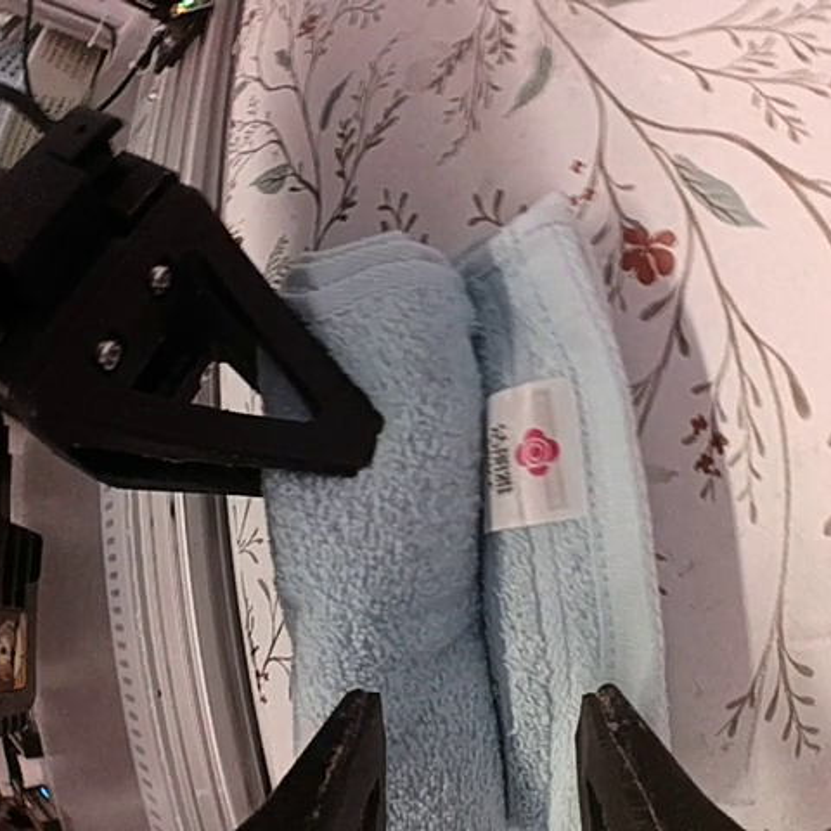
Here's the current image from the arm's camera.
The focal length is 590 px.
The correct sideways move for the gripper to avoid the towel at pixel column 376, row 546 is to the right.
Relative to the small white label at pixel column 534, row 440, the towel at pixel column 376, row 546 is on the left in the image.
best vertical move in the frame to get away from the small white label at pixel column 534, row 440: down
